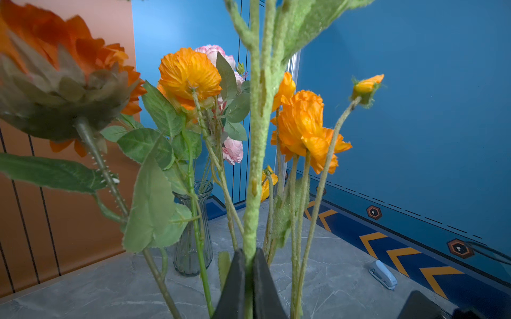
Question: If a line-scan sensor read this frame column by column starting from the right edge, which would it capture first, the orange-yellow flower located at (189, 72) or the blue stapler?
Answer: the blue stapler

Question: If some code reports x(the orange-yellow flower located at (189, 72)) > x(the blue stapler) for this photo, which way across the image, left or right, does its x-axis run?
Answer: left

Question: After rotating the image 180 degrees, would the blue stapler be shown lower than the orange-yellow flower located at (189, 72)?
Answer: no

